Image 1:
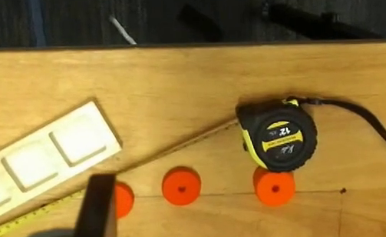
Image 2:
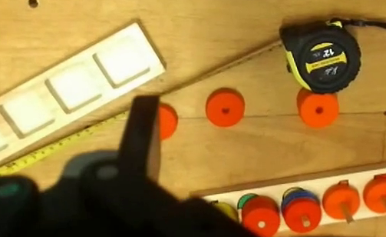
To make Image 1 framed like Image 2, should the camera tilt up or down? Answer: down
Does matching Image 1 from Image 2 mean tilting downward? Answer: no
